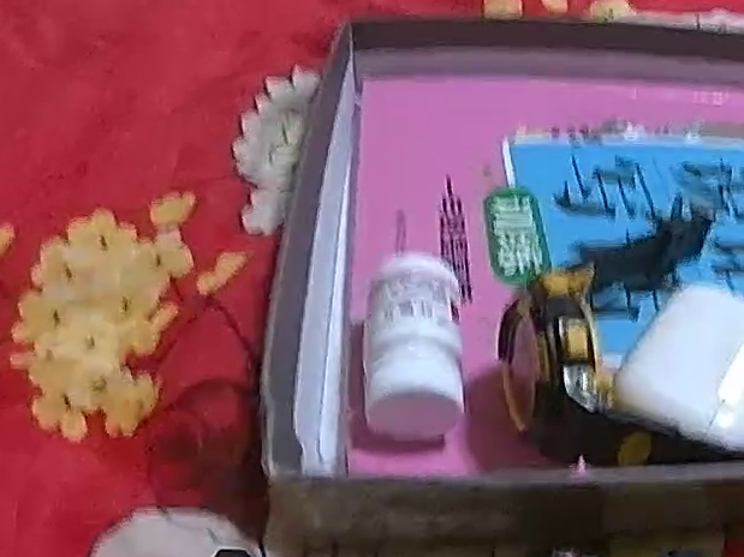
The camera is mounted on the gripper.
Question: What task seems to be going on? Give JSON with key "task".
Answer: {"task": "placing or sorting small items in an open box"}

Question: Work out how far the white pill bottle @ [414, 348] is from the camera's viewpoint.
Answer: Roughly 7.4 inches.

Question: Length of the white pill bottle @ [414, 348] (longest side)?
Answer: It measures roughly 2.1 inches.

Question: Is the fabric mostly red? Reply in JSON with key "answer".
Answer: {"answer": "yes"}

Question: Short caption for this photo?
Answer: Small items in a shallow box on floral fabric

